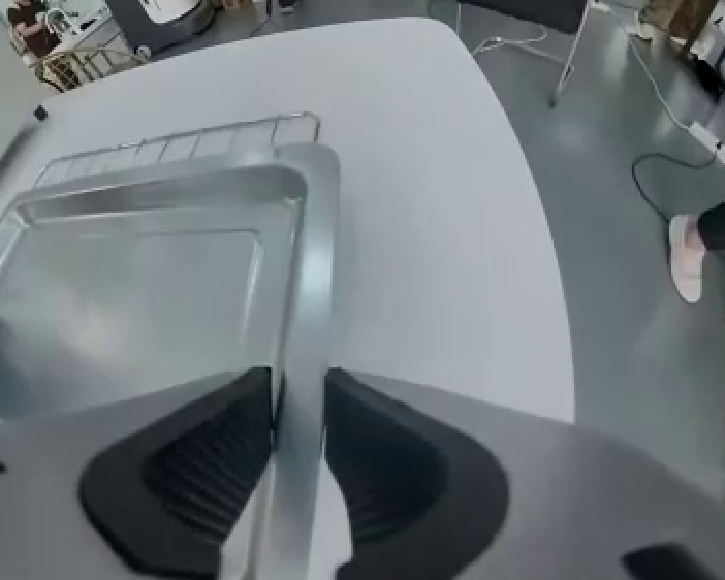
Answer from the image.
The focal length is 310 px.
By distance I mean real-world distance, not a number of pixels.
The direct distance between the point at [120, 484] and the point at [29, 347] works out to 7.2 in.
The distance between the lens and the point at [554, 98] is 42.8 in.
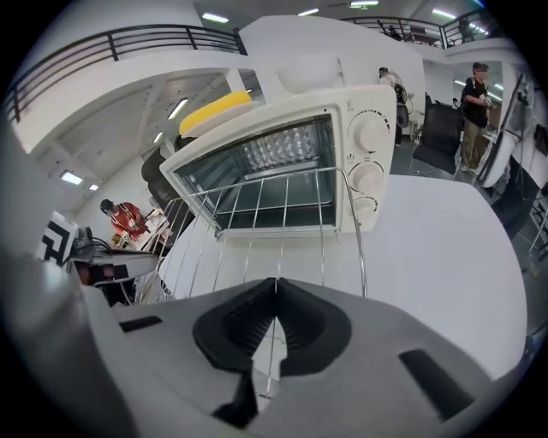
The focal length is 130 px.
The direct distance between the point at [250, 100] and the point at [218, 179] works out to 9.3 in.
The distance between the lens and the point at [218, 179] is 14.5 in.
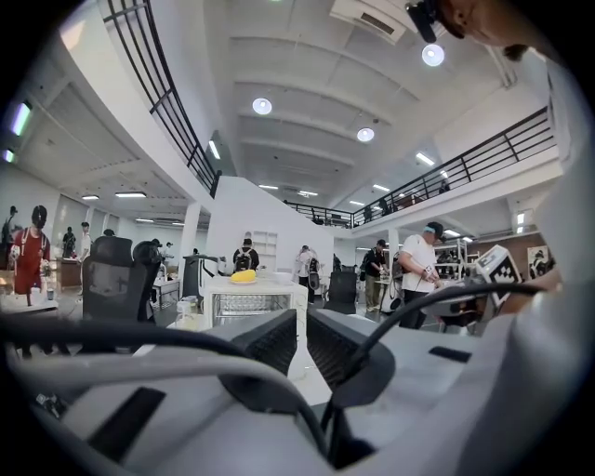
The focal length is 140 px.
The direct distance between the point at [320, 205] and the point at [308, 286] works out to 165.9 in.
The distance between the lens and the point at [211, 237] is 145.9 in.
